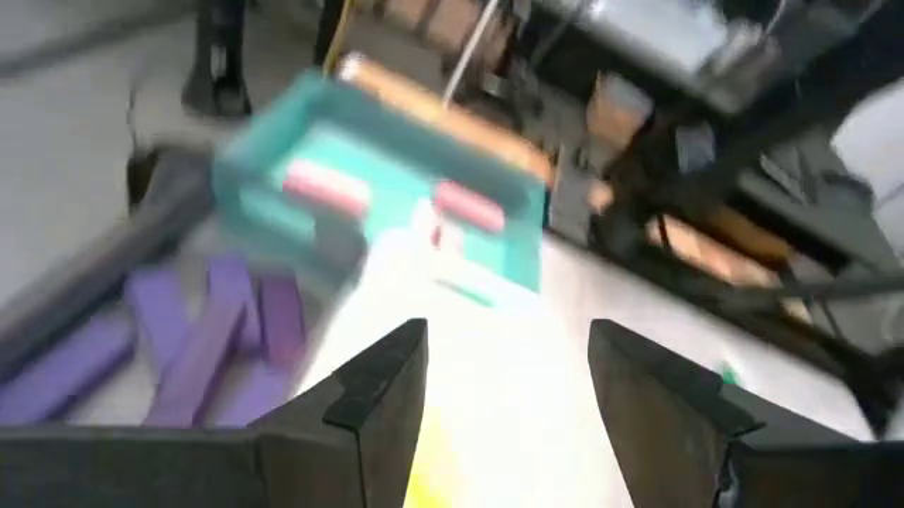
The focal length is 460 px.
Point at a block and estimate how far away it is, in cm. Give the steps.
Location: (76, 366)
Endpoints: (49, 352), (82, 395)
Apparent size = sqrt((82 - 49)**2 + (395 - 352)**2) = 54 px
Physical size ~ 2.8 cm
Depth = focal length * physical size / apparent size = 460 * 2.8 / 54 = 23.9 cm
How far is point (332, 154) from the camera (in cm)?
45.3
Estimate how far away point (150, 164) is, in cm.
33.7
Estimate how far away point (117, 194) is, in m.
1.302
